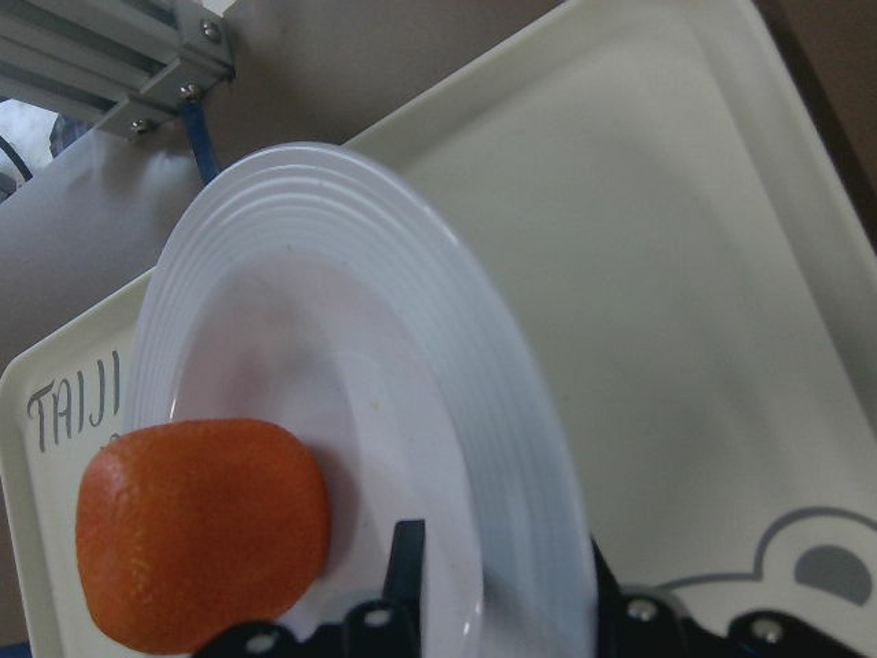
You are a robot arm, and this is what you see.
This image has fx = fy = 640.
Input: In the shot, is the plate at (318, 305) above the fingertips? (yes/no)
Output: yes
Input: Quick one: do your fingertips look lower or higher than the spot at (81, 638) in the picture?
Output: higher
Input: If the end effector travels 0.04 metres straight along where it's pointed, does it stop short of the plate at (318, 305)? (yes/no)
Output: no
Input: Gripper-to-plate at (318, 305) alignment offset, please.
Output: left by 0.045 metres and up by 0.063 metres
